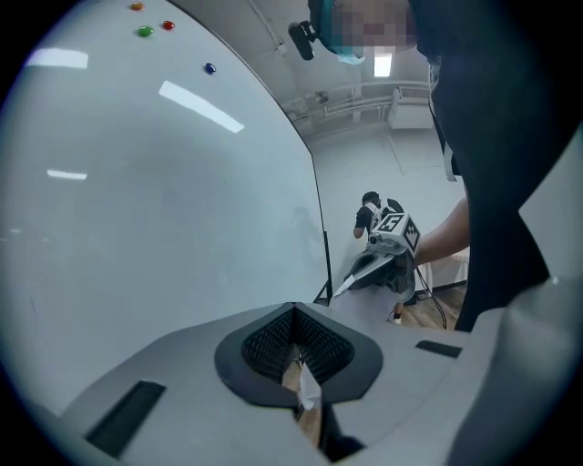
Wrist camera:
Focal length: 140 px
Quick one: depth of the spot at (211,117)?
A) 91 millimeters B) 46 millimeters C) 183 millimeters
C

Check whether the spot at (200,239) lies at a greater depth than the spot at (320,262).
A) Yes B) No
B

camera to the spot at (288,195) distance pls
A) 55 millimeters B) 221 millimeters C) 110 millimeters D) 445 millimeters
D

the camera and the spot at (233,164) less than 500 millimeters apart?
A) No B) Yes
B

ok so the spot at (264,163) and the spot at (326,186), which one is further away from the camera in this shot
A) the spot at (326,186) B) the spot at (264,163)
A

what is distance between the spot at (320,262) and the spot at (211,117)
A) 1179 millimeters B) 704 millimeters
B

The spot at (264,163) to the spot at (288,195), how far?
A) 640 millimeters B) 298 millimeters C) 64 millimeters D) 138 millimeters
D

